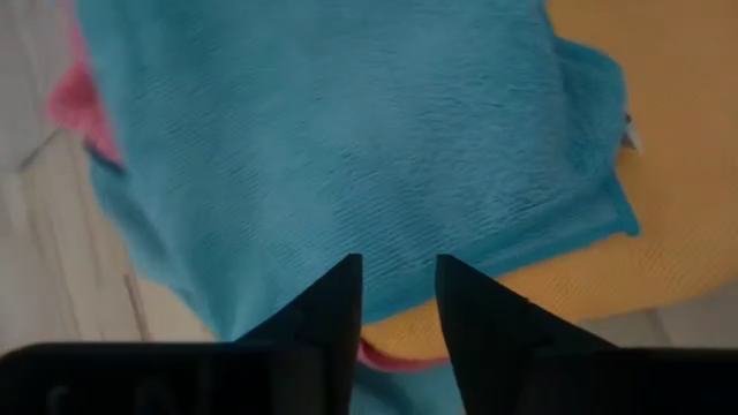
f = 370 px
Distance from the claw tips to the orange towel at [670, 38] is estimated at 12.8 centimeters.
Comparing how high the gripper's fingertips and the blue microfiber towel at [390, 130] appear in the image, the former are lower.
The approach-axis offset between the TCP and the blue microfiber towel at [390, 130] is 4.2 centimeters.
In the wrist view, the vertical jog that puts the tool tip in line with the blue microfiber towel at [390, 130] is 3.6 centimeters up.
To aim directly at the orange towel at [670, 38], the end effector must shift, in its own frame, up.
